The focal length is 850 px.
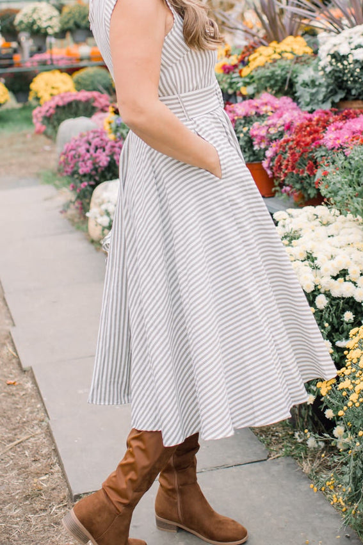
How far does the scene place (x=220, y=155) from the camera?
2232mm

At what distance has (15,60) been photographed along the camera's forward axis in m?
12.2

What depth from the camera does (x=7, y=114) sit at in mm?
12587

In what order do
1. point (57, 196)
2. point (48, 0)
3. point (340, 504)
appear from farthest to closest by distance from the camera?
point (48, 0)
point (57, 196)
point (340, 504)

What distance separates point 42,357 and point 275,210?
4.70 ft

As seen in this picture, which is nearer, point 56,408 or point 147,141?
point 147,141

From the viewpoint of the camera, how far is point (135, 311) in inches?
90.6

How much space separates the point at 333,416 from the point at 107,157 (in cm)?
405

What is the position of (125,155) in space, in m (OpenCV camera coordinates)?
(-0.16, -0.32, 2.36)

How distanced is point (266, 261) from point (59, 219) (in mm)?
4739

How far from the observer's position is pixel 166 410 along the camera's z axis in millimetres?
2218

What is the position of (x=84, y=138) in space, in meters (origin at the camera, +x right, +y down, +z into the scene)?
(-0.78, -1.08, 6.85)

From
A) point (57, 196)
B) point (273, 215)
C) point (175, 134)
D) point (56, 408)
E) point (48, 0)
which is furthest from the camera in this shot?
point (48, 0)

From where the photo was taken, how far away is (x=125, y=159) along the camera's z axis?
2.34 m

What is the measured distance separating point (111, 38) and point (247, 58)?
4.29m

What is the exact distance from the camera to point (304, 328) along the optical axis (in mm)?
2464

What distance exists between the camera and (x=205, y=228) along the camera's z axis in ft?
7.24

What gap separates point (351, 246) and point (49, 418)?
4.49 ft

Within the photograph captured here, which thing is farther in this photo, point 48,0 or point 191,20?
point 48,0

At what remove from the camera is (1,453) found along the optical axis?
335cm

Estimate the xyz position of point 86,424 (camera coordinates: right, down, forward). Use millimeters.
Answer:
(-363, 581, 3436)

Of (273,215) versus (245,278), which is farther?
(273,215)

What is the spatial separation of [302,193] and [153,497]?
6.66ft
